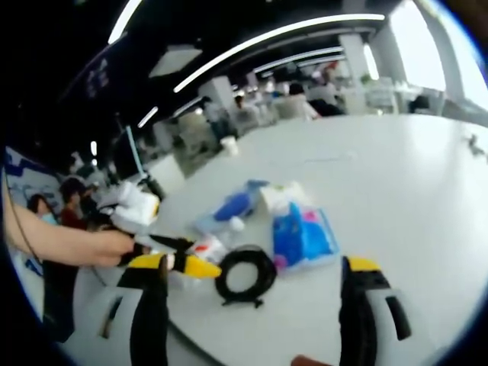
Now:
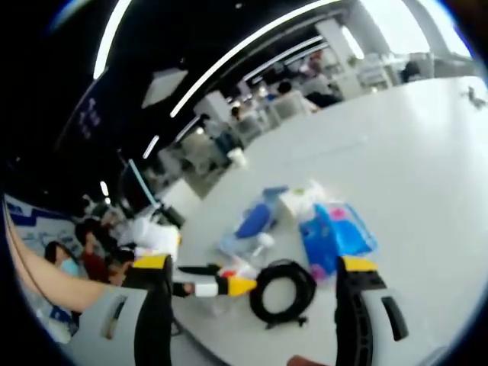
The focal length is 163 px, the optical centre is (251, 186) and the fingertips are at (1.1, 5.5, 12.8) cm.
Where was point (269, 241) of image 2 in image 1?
[242, 227]
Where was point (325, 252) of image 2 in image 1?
[290, 246]
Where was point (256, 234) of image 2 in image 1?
[232, 218]
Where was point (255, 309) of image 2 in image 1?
[218, 285]
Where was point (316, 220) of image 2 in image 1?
[288, 217]
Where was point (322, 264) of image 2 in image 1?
[285, 256]
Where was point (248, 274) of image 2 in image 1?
[217, 252]
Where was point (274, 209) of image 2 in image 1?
[253, 199]
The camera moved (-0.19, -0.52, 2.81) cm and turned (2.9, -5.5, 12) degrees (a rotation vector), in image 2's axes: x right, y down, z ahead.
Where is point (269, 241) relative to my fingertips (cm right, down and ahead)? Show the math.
In image 1: (242, 227)
Lens distortion: small
With the camera's turn undone = (242, 227) rotated by (-2.9, 5.5, -12) degrees = (267, 235)
Shift in y = 235 − 241 = -6 px, too small to triangulate
Depth by eye ≈ 28.5 cm
Right of the camera ≈ 3.2 cm
Down from the camera ≈ 10.0 cm
From the fingertips = (right, down, depth) − fingertips = (3.2, 10.0, 28.5) − (1.1, 5.5, 12.8) = (2.1, 4.5, 15.7) cm
If I closed now, would that point be between the fingertips? no
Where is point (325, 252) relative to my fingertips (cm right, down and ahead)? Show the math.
In image 1: (290, 246)
Lens distortion: too large to triangulate
Depth by eye ≈ 21.7 cm
Right of the camera ≈ 11.2 cm
Down from the camera ≈ 10.0 cm
From the fingertips = (right, down, depth) − fingertips = (11.2, 10.0, 21.7) − (1.1, 5.5, 12.8) = (10.1, 4.5, 8.9) cm
If I closed now, would that point be between the fingertips? no
